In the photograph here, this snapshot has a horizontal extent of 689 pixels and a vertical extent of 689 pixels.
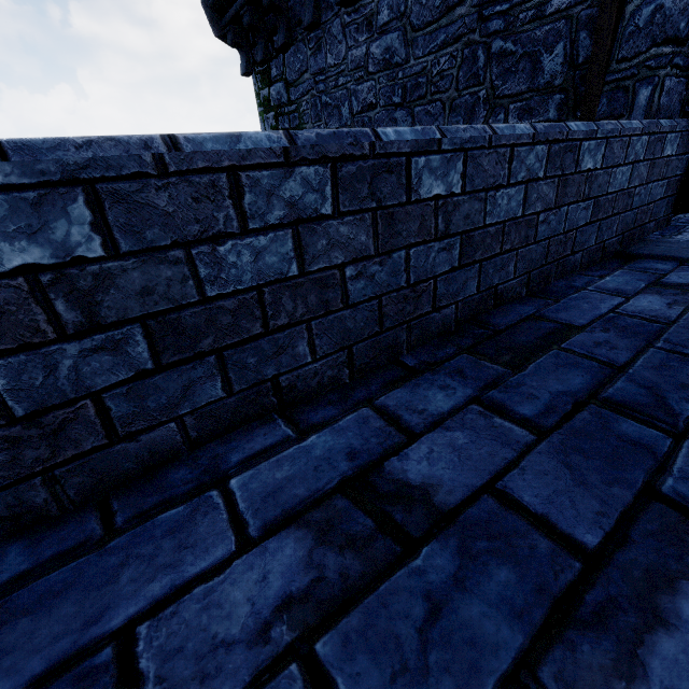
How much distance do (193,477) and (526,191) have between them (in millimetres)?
2218

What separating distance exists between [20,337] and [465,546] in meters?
1.26

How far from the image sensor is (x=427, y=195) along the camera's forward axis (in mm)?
1556

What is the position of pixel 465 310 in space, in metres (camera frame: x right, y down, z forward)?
(0.71, -0.20, 2.01)

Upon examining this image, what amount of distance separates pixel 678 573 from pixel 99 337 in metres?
1.59

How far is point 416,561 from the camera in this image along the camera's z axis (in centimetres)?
85

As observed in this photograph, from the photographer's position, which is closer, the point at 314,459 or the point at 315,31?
the point at 314,459

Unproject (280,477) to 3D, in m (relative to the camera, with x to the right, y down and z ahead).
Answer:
(-0.21, 0.43, 1.12)

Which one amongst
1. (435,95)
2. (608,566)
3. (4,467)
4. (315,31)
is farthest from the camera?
(315,31)

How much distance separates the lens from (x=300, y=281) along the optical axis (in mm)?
1318

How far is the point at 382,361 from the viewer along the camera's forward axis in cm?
173

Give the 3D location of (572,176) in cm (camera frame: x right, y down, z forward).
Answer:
(147, -109, 223)

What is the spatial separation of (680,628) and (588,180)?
2584 millimetres

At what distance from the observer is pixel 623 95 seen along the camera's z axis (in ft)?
9.66

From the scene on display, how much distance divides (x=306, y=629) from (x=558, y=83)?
4.77 meters

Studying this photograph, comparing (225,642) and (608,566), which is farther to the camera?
(608,566)

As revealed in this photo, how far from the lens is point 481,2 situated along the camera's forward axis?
148 inches

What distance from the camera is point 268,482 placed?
1106 mm

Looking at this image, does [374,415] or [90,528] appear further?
[374,415]

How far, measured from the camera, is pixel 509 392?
141cm

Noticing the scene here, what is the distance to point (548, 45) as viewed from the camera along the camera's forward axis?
11.2 ft

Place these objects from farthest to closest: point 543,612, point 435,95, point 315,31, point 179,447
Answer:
point 315,31, point 435,95, point 179,447, point 543,612

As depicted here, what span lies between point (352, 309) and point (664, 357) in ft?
4.61
